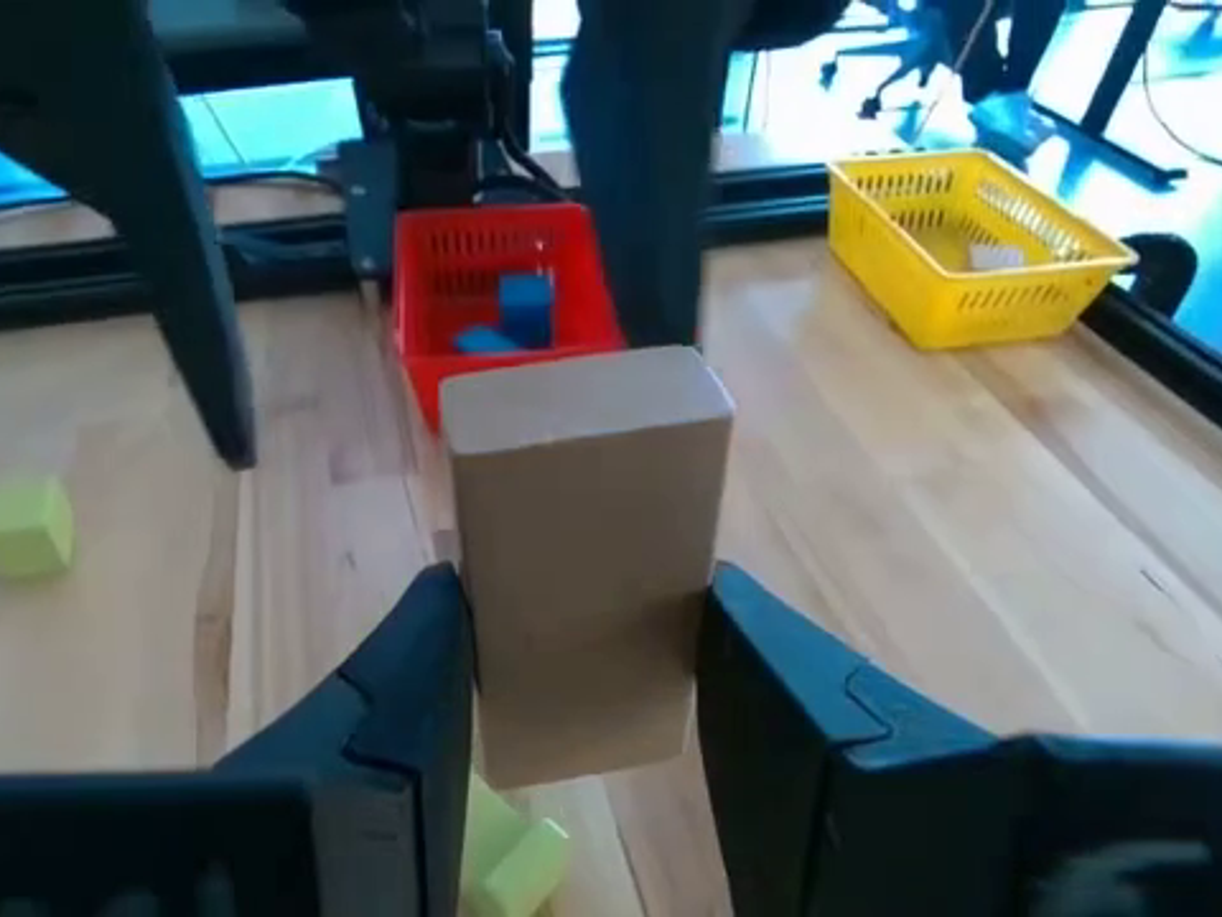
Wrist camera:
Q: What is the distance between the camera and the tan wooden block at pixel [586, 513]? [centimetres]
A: Roughly 9 centimetres.
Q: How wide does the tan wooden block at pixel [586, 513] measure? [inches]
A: Roughly 1 inch.
